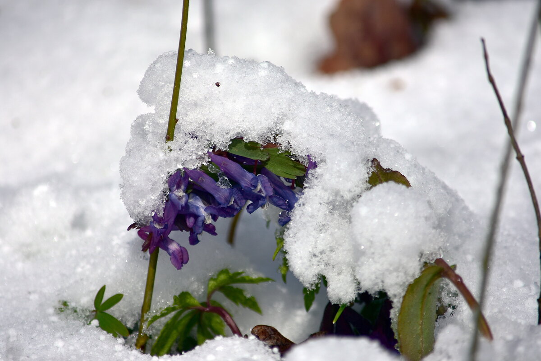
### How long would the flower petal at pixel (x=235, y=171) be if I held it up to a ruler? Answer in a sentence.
The object referred to as the flower petal at pixel (x=235, y=171) is roughly 2.0 cm long.

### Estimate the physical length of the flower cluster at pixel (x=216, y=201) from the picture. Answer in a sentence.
The object referred to as the flower cluster at pixel (x=216, y=201) is roughly 6.9 cm long.

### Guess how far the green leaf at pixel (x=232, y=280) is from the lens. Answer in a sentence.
The camera depth at the green leaf at pixel (x=232, y=280) is 26.6 cm.

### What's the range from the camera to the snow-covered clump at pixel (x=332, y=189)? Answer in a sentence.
The distance from the camera to the snow-covered clump at pixel (x=332, y=189) is 24.2 cm.

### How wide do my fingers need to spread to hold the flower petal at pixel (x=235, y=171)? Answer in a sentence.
The breadth of the flower petal at pixel (x=235, y=171) is about 0.6 cm.

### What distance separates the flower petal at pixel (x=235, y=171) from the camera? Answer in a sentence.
The camera depth at the flower petal at pixel (x=235, y=171) is 23.5 cm.

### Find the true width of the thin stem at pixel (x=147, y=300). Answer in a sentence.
The physical width of the thin stem at pixel (x=147, y=300) comes out to 0.3 cm.

